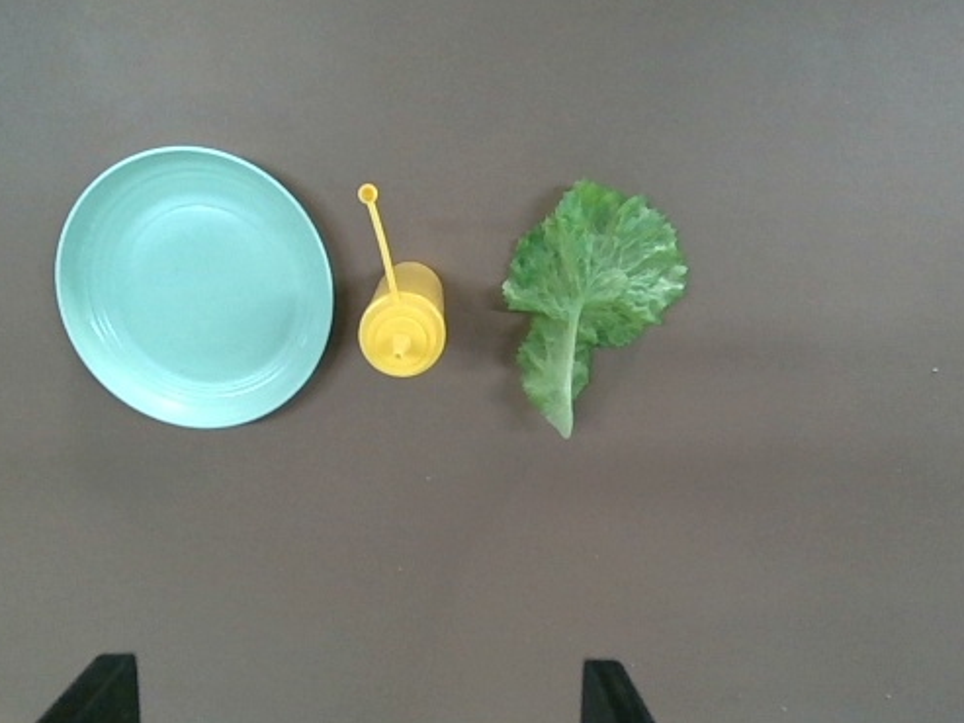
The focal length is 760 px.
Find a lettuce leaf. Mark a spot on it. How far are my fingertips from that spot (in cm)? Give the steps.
Where the fingertips would meet: at (367, 677), depth ≈ 16.4 cm
Lettuce leaf: at (597, 272), depth ≈ 52.2 cm
Forward = object depth − fingertip depth = 52.2 − 16.4 = 35.8 cm
Right of the fingertips ≈ 13.5 cm
Down from the fingertips ≈ -14.9 cm
Total distance = √(forward² + right² + down²) = √(35.8² + 13.5² + (-14.9)²) = 41.1 cm
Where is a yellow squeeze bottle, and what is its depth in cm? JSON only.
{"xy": [401, 321], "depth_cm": 40.5}
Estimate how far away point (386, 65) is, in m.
0.507
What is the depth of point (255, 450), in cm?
59.1
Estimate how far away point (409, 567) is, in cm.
61.3
